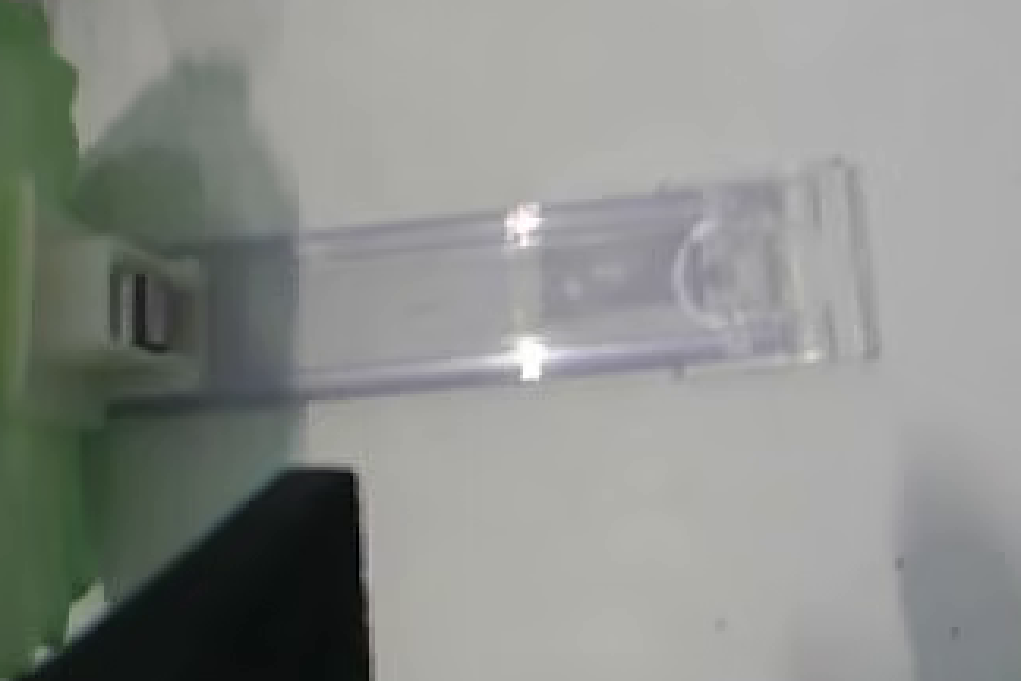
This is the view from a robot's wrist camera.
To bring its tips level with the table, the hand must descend 6.1 inches.
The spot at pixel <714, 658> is 0.0 inches above the table.
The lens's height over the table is 11.0 inches.
